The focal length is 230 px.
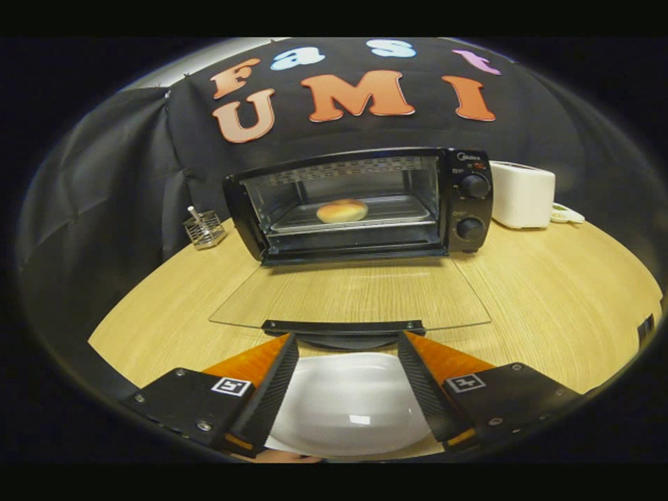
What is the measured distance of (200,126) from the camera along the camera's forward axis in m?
0.81

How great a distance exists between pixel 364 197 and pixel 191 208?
0.43 meters

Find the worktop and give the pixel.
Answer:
(556,299)

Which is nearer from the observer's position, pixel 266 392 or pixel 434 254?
pixel 266 392

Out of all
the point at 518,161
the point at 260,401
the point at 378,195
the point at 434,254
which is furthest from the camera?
the point at 518,161

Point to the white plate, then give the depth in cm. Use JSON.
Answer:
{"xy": [347, 403], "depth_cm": 13.9}

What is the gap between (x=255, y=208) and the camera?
332mm

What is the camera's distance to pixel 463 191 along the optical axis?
0.756 feet

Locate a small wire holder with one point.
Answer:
[204,228]

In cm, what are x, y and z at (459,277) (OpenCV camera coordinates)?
(16.2, 3.9, 26.1)

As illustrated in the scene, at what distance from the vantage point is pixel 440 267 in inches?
11.37

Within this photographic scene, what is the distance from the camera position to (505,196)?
12.41 inches

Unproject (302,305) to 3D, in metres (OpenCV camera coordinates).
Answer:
(-0.040, 0.079, 0.276)

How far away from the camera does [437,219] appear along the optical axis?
0.910 feet

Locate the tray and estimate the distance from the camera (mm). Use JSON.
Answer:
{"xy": [396, 209], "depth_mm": 345}

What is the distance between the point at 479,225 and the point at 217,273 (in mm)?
459

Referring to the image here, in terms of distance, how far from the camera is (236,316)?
10.90 inches

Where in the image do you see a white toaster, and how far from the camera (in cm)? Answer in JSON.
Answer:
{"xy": [523, 195], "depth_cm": 28.3}

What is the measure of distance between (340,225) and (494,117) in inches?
32.47

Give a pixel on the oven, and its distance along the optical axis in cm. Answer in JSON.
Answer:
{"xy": [358, 205], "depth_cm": 33.0}

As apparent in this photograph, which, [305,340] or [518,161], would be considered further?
[518,161]

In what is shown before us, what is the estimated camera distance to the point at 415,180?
1.176 feet

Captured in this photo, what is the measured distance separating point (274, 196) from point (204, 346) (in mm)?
297
